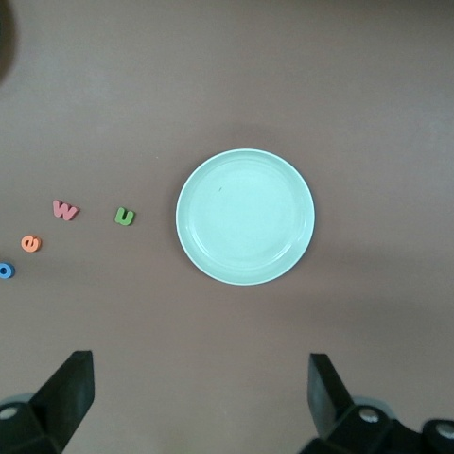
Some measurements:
Up-down offset from the TCP line to the blue plate at (246,208), per the wrist camera in cm? Round it. Reply in plain English. About 4 centimeters up.
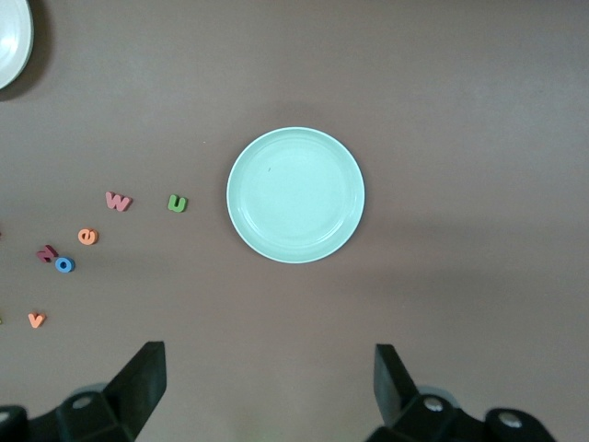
Up-down offset from the TCP line to the blue plate at (295,186), per the wrist camera in cm? Round it. Reply in plain English. About 7 centimeters up.
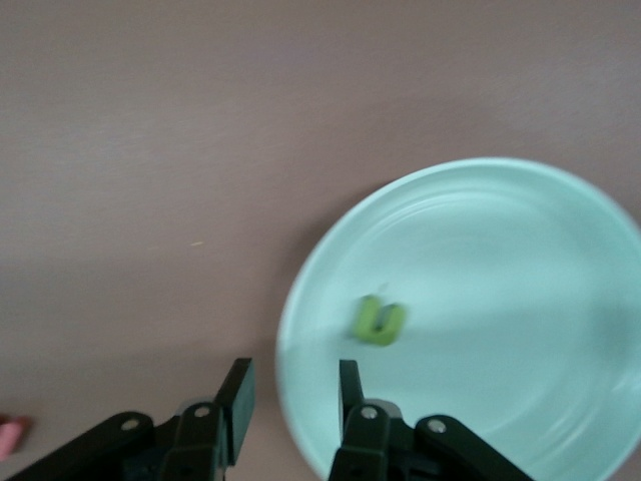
Up-down offset from the TCP line to the blue plate at (511,263), per the wrist camera in cm? Round it. Reply in plain English. About 4 centimeters up.
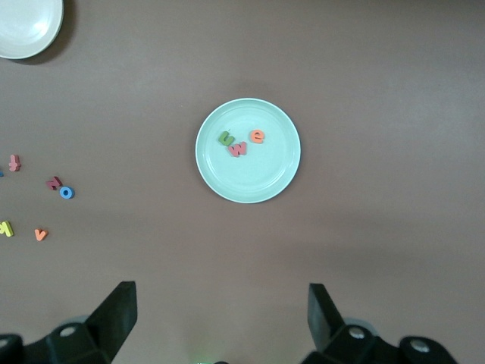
Up-down offset from the TCP line to the blue plate at (251,177), per the wrist camera in cm? Round it. Reply in plain English. About 2 centimeters up.
